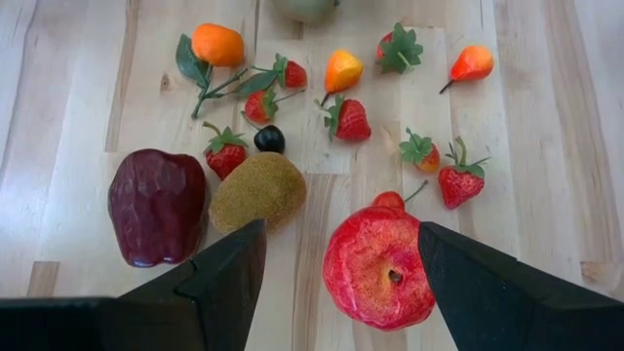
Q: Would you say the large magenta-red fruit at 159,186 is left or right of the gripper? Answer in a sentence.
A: In the photo, the large magenta-red fruit at 159,186 is found to the left of the gripper.
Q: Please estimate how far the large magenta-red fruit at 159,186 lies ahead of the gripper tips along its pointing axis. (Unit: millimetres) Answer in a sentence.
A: The forward offset of the large magenta-red fruit at 159,186 from the gripper's fingertips along the gripper's pointing direction is 98 mm.
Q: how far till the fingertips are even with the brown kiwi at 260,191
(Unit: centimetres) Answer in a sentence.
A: Along where the gripper points, the separation between its tips and the brown kiwi at 260,191 is 10.0 cm.
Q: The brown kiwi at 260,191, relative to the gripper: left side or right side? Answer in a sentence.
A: The brown kiwi at 260,191 is positioned to the gripper's left.
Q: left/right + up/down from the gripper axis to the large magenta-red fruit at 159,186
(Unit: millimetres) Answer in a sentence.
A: In the end effector's frame, pointing the fingers straight at the large magenta-red fruit at 159,186 calls for a shift of 114 mm left and 21 mm down.
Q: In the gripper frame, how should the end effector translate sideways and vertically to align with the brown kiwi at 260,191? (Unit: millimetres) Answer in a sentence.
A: In gripper coordinates, pointing the fingers straight at the brown kiwi at 260,191 calls for a shift of 47 mm left and 25 mm down.
